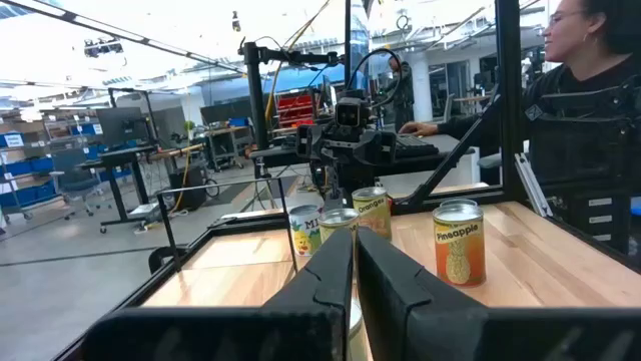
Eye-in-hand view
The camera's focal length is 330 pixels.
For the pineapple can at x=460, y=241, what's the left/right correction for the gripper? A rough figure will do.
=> Right: 17 cm
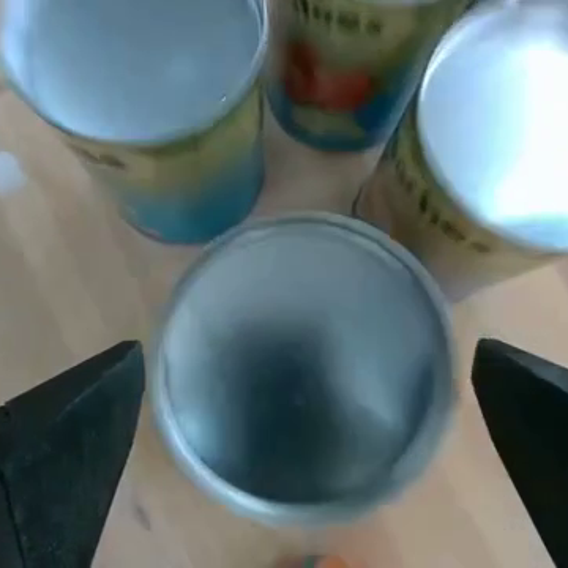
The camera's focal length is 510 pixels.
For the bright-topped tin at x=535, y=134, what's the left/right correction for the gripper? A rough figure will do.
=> Right: 5 cm
